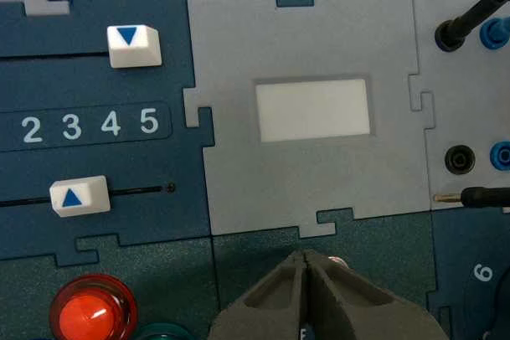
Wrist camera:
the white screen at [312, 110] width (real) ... 2.5 centimeters
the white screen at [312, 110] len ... 4.8 centimeters
